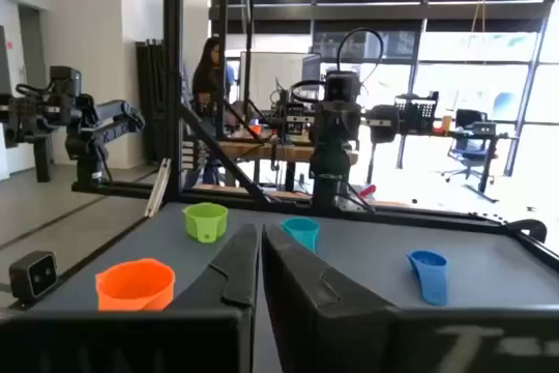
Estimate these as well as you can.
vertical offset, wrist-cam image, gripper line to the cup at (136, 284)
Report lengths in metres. 0.197 down
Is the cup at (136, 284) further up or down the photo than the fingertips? down
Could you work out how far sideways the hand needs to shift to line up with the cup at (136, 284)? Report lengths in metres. 0.129 left
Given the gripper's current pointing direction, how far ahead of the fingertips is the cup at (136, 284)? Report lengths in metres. 0.245
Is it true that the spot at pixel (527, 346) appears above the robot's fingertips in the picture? no
